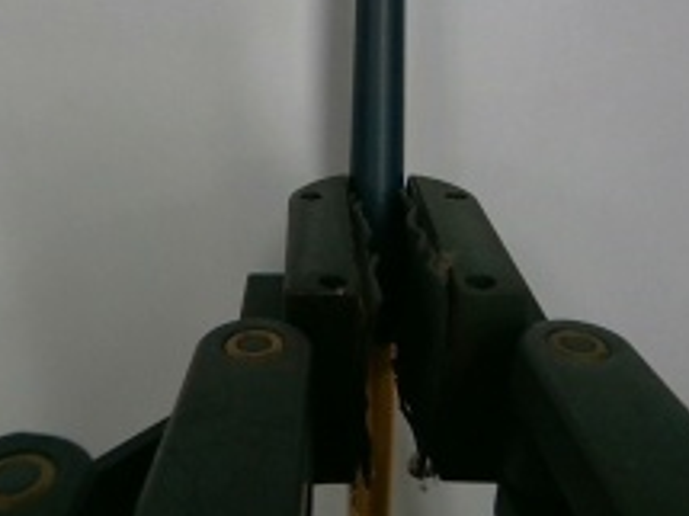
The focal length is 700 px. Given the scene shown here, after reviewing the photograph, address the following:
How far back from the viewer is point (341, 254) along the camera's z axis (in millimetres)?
82

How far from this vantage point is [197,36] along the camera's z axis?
118 millimetres

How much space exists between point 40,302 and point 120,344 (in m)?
0.02

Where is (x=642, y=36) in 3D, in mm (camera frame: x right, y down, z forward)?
(50, -37, 117)

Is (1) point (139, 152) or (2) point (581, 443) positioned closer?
(2) point (581, 443)

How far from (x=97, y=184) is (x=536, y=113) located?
3.08 inches

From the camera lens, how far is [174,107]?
0.12 m

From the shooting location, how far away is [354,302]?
7.5 cm

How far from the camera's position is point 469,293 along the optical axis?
0.07 metres

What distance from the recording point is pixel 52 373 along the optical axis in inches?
5.06

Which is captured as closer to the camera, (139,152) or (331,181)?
(331,181)

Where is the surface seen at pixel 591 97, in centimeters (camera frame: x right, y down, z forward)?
(4.2, -2.7, 11.9)

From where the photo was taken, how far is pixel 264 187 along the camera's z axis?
122 millimetres

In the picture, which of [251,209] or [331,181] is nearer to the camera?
[331,181]

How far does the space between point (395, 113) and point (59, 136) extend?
0.06m

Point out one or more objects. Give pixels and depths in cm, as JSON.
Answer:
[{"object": "thin brush", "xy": [376, 24], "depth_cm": 9.5}]

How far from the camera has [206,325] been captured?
0.13 m
